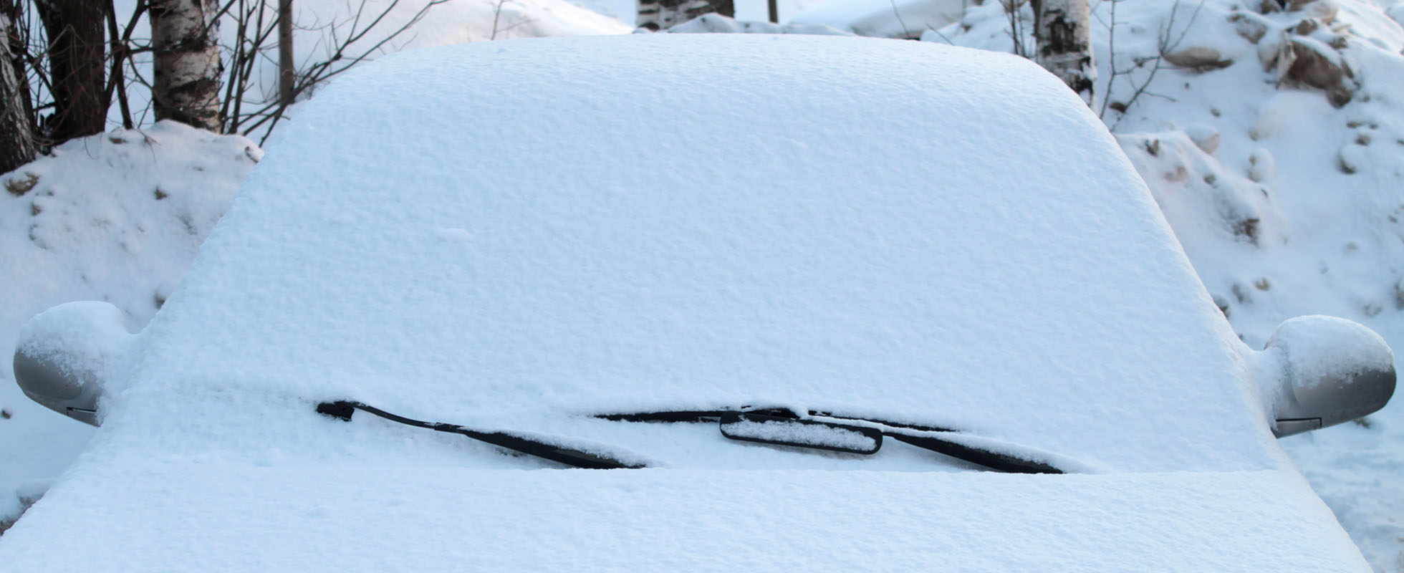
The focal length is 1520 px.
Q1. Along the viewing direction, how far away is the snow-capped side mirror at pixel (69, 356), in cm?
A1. 221.8cm.

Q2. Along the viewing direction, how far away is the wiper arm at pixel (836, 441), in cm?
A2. 202.1cm.

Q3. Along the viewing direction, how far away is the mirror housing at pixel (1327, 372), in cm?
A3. 220.4cm.

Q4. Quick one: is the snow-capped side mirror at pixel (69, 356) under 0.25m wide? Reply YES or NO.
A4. YES

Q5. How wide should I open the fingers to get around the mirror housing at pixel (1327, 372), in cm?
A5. Around 18.9cm, I'd say.

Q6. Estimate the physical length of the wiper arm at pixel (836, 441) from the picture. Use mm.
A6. 630mm.

